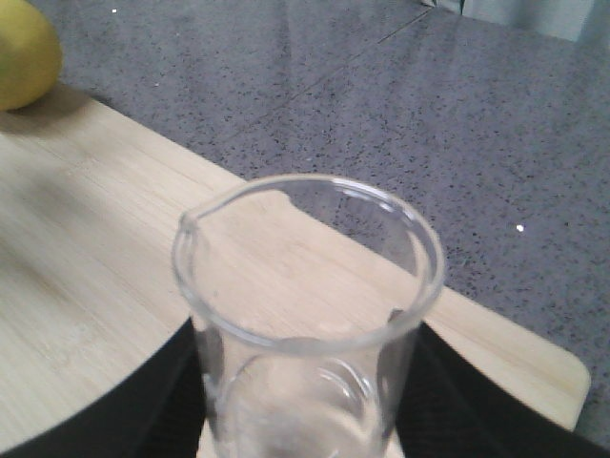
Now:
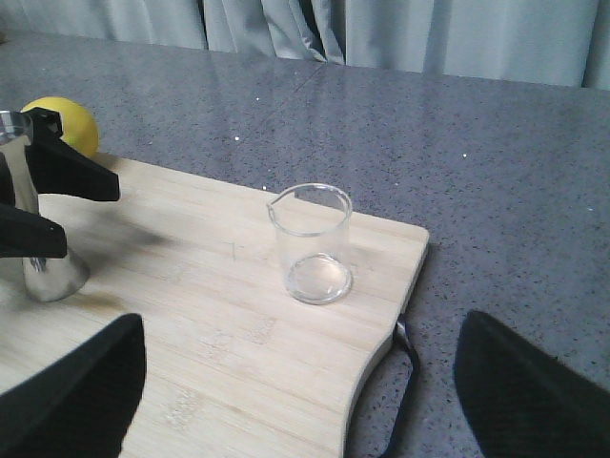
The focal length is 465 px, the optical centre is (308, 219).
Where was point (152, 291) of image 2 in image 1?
[12, 378]
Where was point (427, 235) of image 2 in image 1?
[587, 383]
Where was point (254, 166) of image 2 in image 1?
[287, 148]
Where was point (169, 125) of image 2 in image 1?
[190, 63]
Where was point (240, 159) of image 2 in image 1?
[271, 133]
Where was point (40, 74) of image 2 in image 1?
out of view
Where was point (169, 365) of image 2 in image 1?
out of view
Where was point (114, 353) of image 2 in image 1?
on the gripper
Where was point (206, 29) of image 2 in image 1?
out of view
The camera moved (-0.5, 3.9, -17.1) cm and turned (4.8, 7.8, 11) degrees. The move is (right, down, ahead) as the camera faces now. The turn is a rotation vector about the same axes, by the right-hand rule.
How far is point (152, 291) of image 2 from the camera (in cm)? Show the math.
Same point in image 1: (12, 378)
Lens distortion: small
Corrected for the turn = (12, 378) rotated by (-4.8, -7.8, -11) degrees = (-54, 511)
Disparity in y = 511 - 291 = 220 px
Pixels from centre = 511 - 219 = 292 px
Depth = (focal length · move down - pixels from centre · move ahead) / disparity = (465 · 3.9 - 292 · (-17.1)) / 220 = (1813.5 - (-4993.2)) / 220 = 6806.7 / 220 = 30.9 cm
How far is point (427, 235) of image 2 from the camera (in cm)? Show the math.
Same point in image 1: (587, 383)
Lens distortion: small
Corrected for the turn = (587, 383) rotated by (-4.8, -7.8, -11) degrees = (541, 366)
Disparity in y = 366 - 235 = 131 px
Pixels from centre = 366 - 219 = 147 px
Depth = (focal length · move down - pixels from centre · move ahead) / disparity = (465 · 3.9 - 147 · (-17.1)) / 131 = (1813.5 - (-2513.7)) / 131 = 4327.2 / 131 = 33.0 cm
